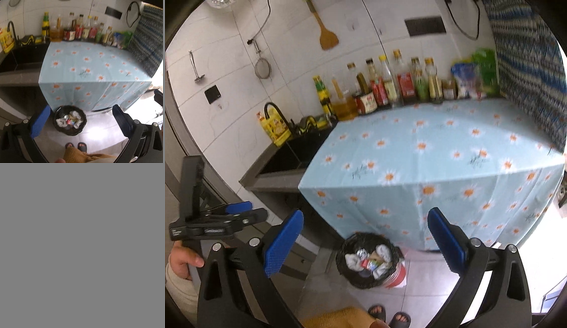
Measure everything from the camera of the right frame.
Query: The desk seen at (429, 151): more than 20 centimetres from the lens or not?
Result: Yes.
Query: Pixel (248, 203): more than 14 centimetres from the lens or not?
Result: Yes.
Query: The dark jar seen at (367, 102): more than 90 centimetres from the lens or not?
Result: No.
